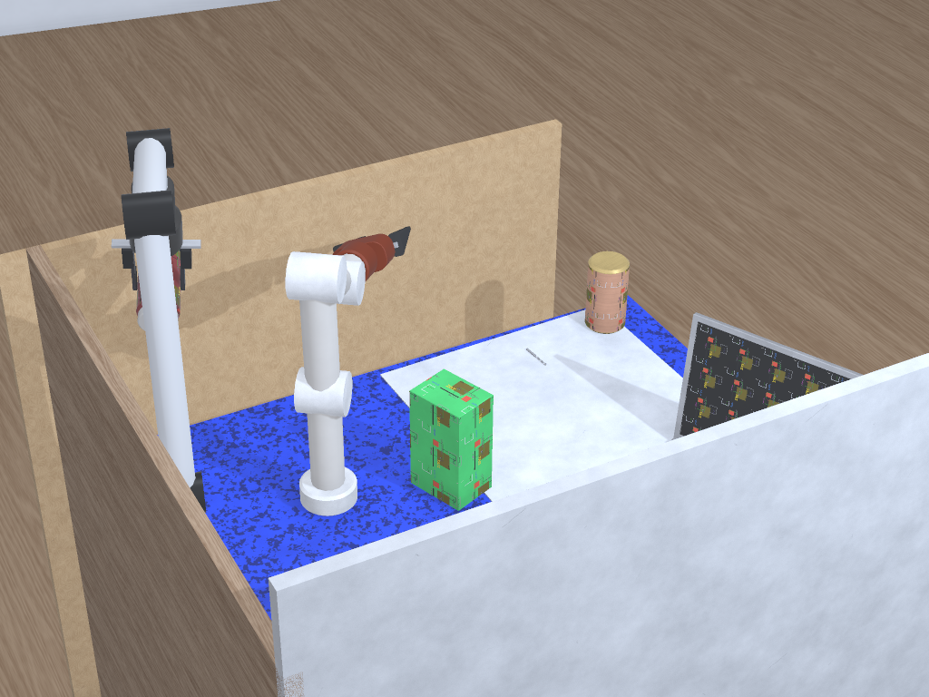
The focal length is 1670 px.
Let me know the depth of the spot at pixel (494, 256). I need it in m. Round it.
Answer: Approx. 3.0 m
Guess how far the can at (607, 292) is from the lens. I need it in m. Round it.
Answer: Approx. 2.7 m
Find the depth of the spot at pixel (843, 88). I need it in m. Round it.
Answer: Approx. 5.2 m
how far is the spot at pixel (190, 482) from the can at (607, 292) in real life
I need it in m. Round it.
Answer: Approx. 0.8 m
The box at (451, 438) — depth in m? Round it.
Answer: Approx. 2.3 m
